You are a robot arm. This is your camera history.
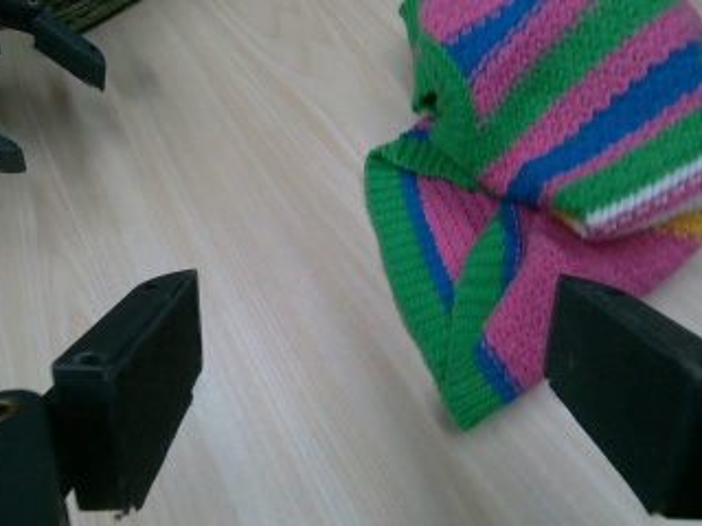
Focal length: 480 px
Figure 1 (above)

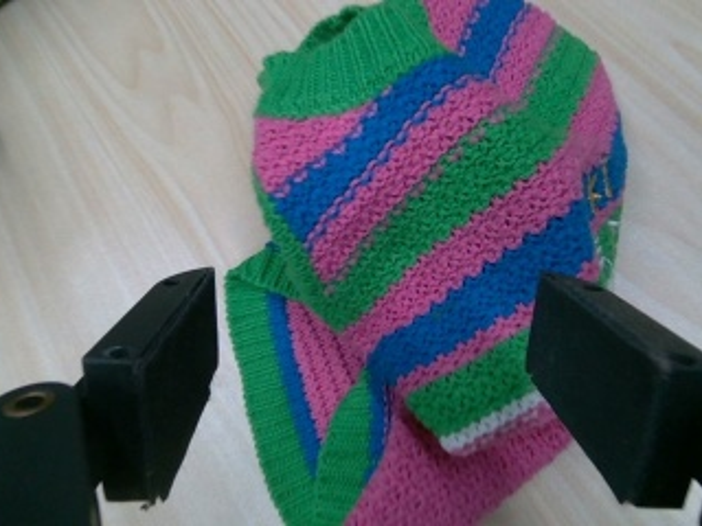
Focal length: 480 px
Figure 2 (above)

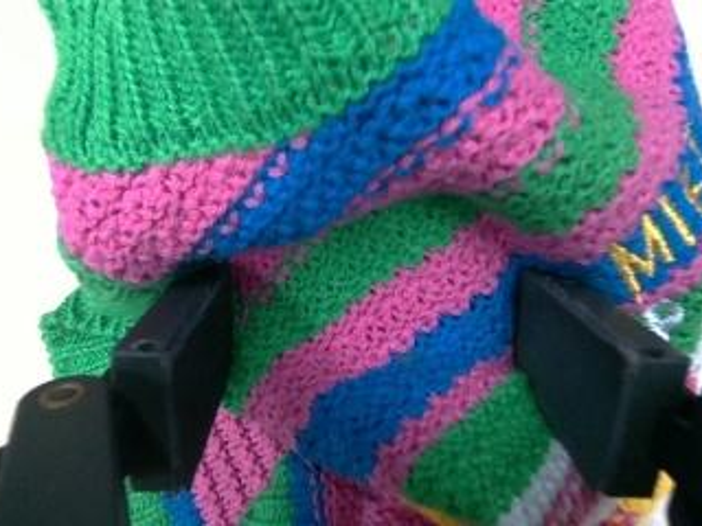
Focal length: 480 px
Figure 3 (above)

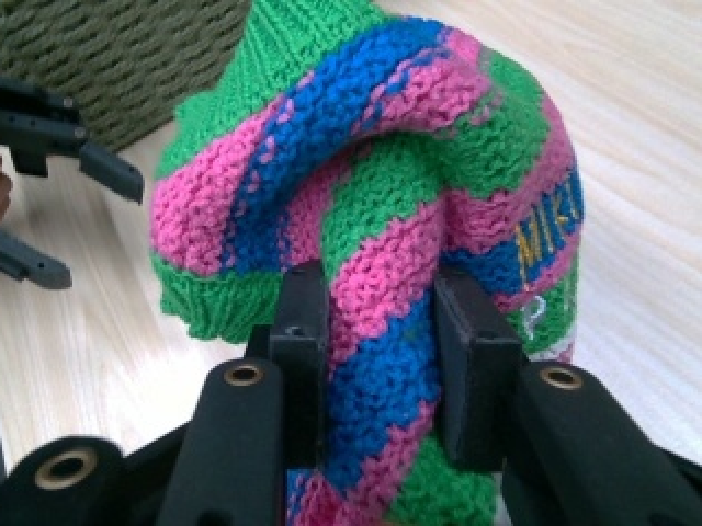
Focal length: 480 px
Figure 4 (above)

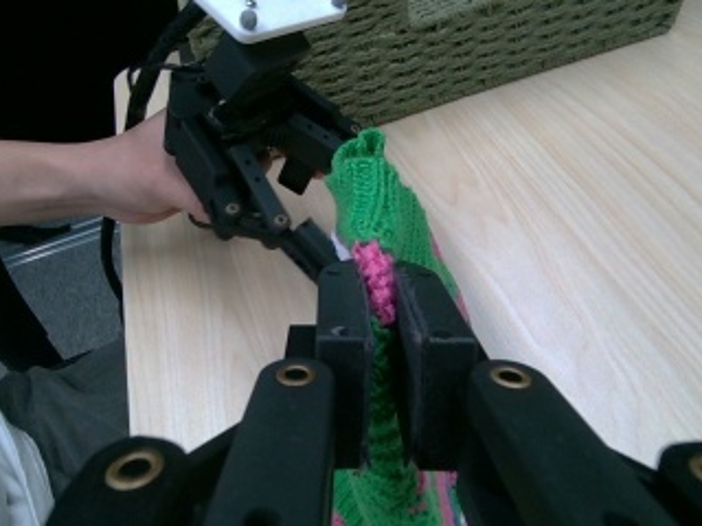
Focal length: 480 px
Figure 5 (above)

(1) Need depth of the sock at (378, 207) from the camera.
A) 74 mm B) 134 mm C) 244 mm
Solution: B
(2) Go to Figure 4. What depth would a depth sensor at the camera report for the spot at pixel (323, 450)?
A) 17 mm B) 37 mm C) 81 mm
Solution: C
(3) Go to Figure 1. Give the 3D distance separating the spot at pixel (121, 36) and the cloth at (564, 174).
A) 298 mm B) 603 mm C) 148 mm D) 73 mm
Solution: A
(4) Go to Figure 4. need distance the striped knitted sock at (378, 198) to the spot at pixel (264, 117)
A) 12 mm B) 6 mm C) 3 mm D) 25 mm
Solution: D
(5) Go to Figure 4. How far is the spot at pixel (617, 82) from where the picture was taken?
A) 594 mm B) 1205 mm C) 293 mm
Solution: C
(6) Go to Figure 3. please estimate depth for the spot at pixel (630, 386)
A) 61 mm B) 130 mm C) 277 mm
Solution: A
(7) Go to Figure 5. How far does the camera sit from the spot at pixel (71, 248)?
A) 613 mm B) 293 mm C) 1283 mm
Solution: C
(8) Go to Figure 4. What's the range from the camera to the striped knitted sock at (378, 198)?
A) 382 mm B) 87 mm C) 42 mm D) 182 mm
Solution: B
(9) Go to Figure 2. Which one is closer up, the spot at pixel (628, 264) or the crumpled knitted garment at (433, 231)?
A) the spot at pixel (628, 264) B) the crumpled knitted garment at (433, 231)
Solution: B
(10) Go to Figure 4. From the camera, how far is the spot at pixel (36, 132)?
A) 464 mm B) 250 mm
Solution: B
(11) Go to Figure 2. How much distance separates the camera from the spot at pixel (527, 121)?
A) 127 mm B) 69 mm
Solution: A
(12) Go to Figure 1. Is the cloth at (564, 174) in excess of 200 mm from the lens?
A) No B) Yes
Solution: A
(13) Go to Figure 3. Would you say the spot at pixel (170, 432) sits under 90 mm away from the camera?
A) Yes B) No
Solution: A
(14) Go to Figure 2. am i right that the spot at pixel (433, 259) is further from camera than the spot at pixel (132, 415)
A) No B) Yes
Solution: B
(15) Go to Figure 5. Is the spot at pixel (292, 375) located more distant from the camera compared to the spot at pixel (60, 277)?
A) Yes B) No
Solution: B
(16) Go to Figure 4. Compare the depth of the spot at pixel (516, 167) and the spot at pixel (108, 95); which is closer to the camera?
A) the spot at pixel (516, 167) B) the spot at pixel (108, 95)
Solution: A
